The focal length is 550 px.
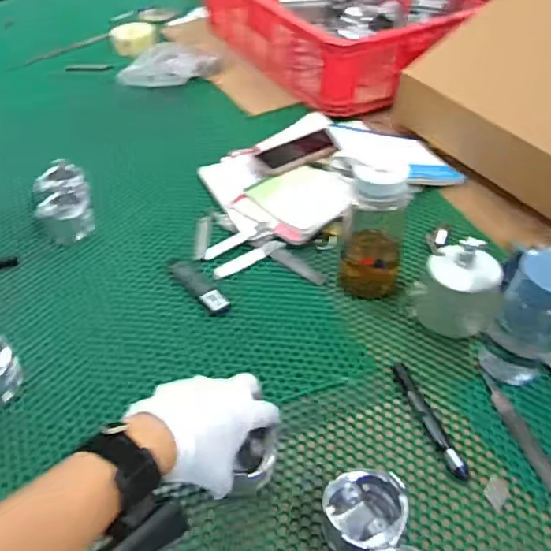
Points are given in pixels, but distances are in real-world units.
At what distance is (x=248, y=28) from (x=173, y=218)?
585 mm

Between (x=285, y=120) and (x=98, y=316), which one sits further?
(x=285, y=120)

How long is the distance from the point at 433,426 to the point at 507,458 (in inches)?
3.01

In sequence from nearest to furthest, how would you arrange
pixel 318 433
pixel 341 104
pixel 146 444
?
1. pixel 146 444
2. pixel 318 433
3. pixel 341 104

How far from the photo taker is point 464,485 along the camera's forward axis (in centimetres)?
54.5

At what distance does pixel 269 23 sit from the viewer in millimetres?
1131

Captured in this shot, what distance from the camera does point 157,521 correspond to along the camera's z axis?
15.61 inches

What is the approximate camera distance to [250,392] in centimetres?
48.0

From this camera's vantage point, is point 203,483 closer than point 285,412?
Yes

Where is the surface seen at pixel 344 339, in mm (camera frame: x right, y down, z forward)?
(83, 79, 674)

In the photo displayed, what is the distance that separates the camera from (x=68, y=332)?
26.99 inches

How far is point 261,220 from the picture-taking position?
0.816 m

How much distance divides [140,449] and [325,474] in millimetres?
239

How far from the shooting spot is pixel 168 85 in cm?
112.5

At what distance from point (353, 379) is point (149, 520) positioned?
30.6cm

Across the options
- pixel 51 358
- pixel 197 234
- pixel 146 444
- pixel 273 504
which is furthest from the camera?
pixel 197 234

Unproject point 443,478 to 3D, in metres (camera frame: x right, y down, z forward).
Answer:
(0.168, 0.204, 0.553)

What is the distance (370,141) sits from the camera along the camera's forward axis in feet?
3.004

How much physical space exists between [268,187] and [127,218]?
0.225 meters

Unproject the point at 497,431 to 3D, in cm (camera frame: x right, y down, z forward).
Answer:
(23.4, 16.5, 58.5)

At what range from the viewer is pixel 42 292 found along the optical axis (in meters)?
0.743

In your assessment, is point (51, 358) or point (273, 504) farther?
point (51, 358)

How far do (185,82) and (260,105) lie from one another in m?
0.171
